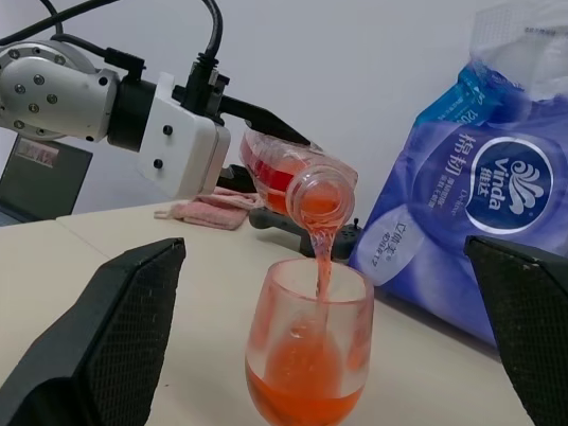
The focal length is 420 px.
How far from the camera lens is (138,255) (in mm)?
82

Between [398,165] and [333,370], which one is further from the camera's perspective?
[398,165]

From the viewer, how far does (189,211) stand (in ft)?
2.819

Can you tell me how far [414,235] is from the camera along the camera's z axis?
22.98 inches

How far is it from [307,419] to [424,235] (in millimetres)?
395

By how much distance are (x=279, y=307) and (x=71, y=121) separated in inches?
6.97

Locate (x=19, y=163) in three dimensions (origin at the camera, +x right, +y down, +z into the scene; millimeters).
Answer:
(-700, -131, 1095)

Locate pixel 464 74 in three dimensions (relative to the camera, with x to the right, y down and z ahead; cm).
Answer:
(28.7, -22.0, 65.4)

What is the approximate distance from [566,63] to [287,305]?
0.585 meters

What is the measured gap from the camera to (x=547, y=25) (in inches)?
23.12

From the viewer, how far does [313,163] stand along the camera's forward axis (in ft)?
0.881

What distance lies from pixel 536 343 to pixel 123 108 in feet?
0.886

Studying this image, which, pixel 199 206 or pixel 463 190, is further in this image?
pixel 199 206

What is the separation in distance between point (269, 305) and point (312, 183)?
0.077 meters

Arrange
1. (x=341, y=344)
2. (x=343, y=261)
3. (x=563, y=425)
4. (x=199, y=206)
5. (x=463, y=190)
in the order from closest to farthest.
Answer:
(x=563, y=425) → (x=341, y=344) → (x=463, y=190) → (x=343, y=261) → (x=199, y=206)

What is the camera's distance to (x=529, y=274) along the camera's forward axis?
0.077m

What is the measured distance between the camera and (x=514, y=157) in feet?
1.783

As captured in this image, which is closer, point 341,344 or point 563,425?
point 563,425

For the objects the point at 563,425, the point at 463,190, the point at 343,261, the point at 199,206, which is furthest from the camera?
the point at 199,206

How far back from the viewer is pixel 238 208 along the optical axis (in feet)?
3.020

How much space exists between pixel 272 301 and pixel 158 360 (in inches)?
6.09

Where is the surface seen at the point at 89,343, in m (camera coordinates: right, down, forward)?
(-0.028, 0.019, 0.061)

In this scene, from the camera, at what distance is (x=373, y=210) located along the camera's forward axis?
63.6 centimetres
